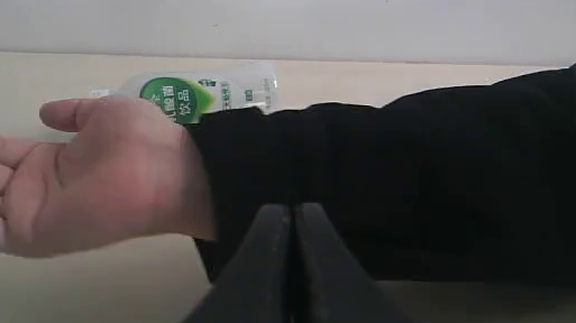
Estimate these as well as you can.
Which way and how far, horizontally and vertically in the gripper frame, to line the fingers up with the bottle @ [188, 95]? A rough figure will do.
left 9cm / down 10cm

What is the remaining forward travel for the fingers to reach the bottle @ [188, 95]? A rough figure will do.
37cm

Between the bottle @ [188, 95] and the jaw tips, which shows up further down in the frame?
the jaw tips

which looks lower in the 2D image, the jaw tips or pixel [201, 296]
pixel [201, 296]

